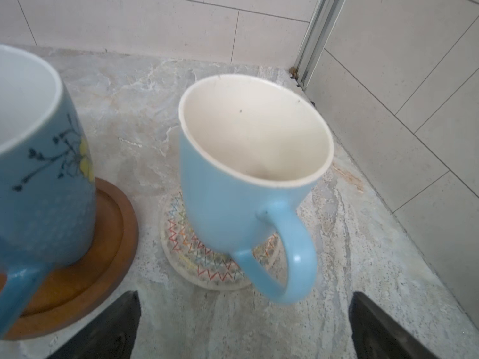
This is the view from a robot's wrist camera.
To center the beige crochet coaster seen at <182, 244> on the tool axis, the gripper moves 4.4 centimeters to the left and 3.3 centimeters down.
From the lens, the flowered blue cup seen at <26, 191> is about 8.2 centimeters away.
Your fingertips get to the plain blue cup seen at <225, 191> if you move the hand 0.5 centimeters to the left, 3.9 centimeters up and 2.5 centimeters forward.
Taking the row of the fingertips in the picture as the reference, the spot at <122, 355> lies below it.
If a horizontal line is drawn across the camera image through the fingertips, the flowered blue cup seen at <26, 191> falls above it.
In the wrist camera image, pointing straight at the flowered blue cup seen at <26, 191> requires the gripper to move up.
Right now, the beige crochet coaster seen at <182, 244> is 9.2 centimeters from the gripper tips.
